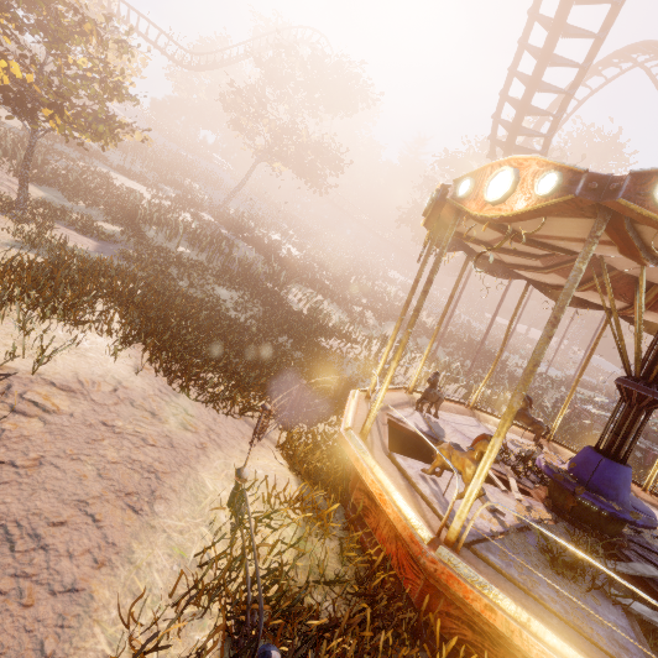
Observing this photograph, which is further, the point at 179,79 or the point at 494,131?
the point at 179,79

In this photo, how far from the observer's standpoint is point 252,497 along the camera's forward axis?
497cm

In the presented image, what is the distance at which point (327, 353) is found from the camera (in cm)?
1360

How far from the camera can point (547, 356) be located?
6400cm

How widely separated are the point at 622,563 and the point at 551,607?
2.25 metres

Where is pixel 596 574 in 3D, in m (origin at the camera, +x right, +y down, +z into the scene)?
(2.74, 2.51, 4.26)

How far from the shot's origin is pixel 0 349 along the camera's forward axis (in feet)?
15.3

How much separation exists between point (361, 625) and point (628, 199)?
4.61 m

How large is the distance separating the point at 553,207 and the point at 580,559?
391 centimetres

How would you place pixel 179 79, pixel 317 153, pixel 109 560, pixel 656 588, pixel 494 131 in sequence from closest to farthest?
pixel 109 560 → pixel 656 588 → pixel 494 131 → pixel 317 153 → pixel 179 79

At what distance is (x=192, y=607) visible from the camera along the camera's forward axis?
3.34 metres

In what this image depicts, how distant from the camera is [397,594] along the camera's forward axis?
4.53 meters

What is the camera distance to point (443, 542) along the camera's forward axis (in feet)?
13.1

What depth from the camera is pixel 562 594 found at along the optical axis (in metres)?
4.08

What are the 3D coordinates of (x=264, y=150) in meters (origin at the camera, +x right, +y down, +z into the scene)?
(-5.48, -14.98, 32.38)

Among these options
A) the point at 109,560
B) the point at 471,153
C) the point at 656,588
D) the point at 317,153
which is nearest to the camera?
the point at 109,560

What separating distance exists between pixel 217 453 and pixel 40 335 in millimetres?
2876

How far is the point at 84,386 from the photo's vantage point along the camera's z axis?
5.01m

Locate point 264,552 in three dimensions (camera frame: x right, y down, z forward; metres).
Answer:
(-0.71, 2.41, 4.37)

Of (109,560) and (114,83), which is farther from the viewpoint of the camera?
(114,83)

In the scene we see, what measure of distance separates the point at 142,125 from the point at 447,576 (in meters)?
58.9

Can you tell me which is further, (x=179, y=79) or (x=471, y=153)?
(x=179, y=79)

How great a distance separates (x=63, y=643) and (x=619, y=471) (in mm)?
6756
